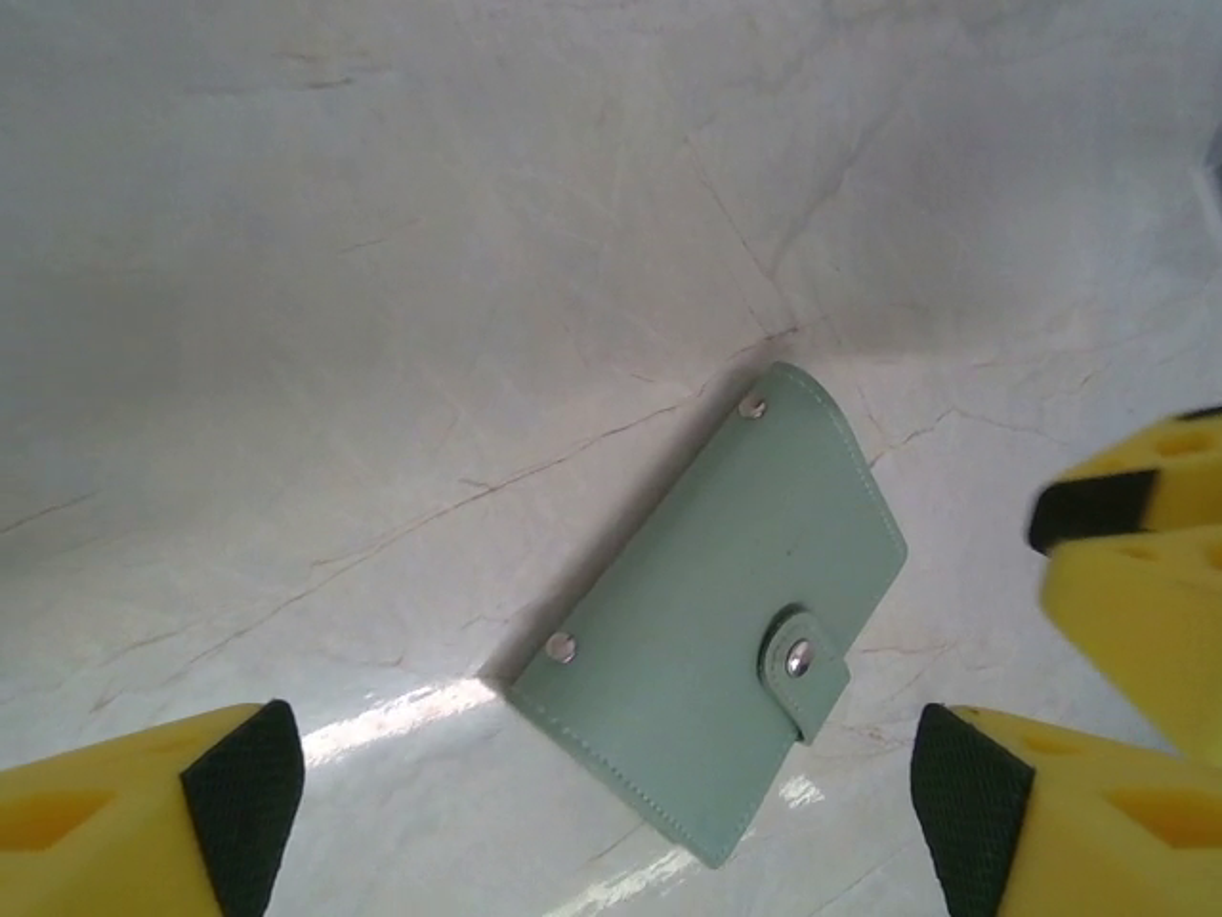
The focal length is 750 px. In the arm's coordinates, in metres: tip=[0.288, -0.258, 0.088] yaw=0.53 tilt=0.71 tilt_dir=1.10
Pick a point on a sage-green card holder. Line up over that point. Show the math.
Sage-green card holder: pixel (697, 660)
Where the gripper would land: (399, 613)
Offset right in the image ≈ 0.063 m
Offset up in the image ≈ -0.019 m
Image right, in the arm's axes = (cos(yaw), sin(yaw)) = (cos(0.53), sin(0.53)) = (0.863, 0.506)
Image up, in the arm's axes = (-sin(yaw), cos(yaw)) = (-0.506, 0.863)
Move = offset right × image right + offset up × image up = 0.063 × (0.863, 0.506) + (-0.019) × (-0.506, 0.863) = (0.064, 0.015) m
New position = tip + move = (0.288, -0.258) + (0.064, 0.015) = (0.352, -0.243) m
Distance to move = √(0.064² + 0.015²) = 0.066 m
Lined up to begin with (within 0.02 m)? 0.066 ≥ 0.02, so no
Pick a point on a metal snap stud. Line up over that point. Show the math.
Metal snap stud: pixel (562, 644)
Where the gripper would land: (399, 613)
Offset right in the image ≈ 0.032 m
Offset up in the image ≈ -0.011 m
Image right, in the arm's axes = (cos(yaw), sin(yaw)) = (cos(0.53), sin(0.53)) = (0.863, 0.506)
Image up, in the arm's axes = (-sin(yaw), cos(yaw)) = (-0.506, 0.863)
Move = offset right × image right + offset up × image up = 0.032 × (0.863, 0.506) + (-0.011) × (-0.506, 0.863) = (0.033, 0.007) m
New position = tip + move = (0.288, -0.258) + (0.033, 0.007) = (0.321, -0.251) m
Distance to move = √(0.033² + 0.007²) = 0.034 m
Lined up to begin with (within 0.02 m)? 0.034 ≥ 0.02, so no
